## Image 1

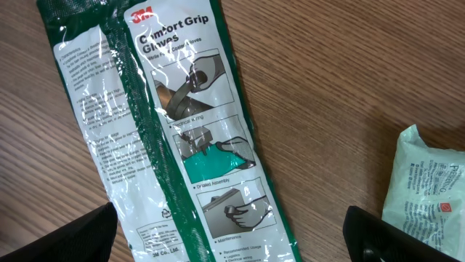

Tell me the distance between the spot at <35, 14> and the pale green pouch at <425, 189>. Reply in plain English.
I get 31.1 cm.
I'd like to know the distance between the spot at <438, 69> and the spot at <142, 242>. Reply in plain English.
Looks like 25.4 cm.
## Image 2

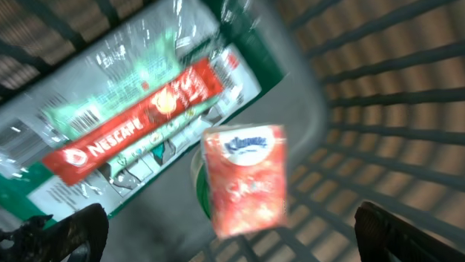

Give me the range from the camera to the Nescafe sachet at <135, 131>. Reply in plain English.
I'd estimate 19.8 cm.
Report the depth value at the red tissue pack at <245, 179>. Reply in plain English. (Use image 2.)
Around 16.0 cm.
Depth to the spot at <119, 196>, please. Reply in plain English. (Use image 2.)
Close to 23.1 cm.
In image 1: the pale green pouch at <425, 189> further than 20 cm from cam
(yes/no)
No
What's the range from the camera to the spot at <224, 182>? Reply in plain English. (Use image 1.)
The camera is 17.5 cm from the spot at <224, 182>.
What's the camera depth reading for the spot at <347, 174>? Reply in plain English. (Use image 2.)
Around 22.2 cm.
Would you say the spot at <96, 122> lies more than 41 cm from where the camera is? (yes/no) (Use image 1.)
No
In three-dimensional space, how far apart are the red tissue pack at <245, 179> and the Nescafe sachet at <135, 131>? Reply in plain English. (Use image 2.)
Close to 10.1 cm.
